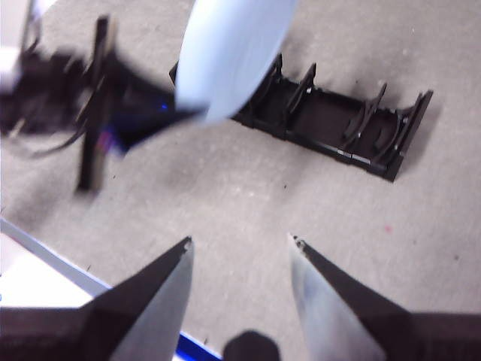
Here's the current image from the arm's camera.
**Question:** image from the wrist: is it up or down to get on the held plate located at (229,53)
Answer in a sentence.
**Answer:** Go up.

**Question:** What's the approach-axis offset to the held plate located at (229,53) from the fingertips in mm? Tell me briefly.
**Answer:** Around 217 millimeters to go.

**Question:** Should the jaws be shifted right to match up with the held plate located at (229,53)? (yes/no)
**Answer:** no

